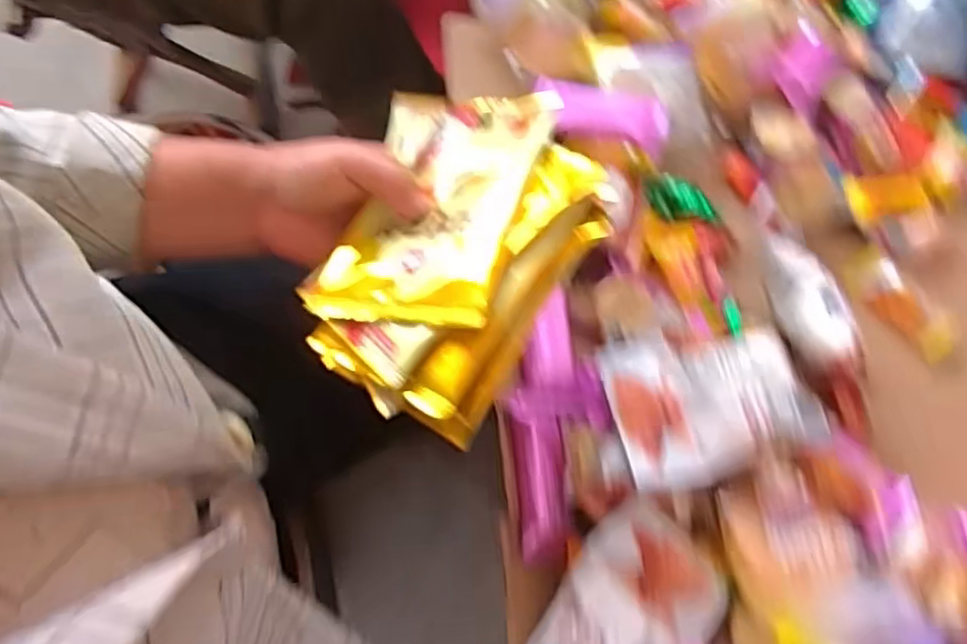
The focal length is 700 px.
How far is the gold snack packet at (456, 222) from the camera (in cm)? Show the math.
Opposite edges: (307, 307), (553, 102)
True size ≈ 18.0 cm
Size in pixels = √((553 − 307)² + (307 − 102)²) = 320 px
Depth = focal length × true size / size in pixels = 700 × 18.0 / 320 = 39.4 cm
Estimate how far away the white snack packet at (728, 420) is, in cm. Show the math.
Opposite edges: (626, 463), (821, 405)
True size ≈ 12.0 cm
Size in pixels = √((821 − 626)² + (463 − 405)²) = 203 px
Depth = focal length × true size / size in pixels = 700 × 12.0 / 203 = 41.4 cm
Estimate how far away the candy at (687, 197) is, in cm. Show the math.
Opposite edges: (645, 183), (720, 224)
True size ≈ 6.2 cm
Size in pixels = √((720 − 645)² + (224 − 183)²) = 85 px
Depth = focal length × true size / size in pixels = 700 × 6.2 / 85 = 51.1 cm
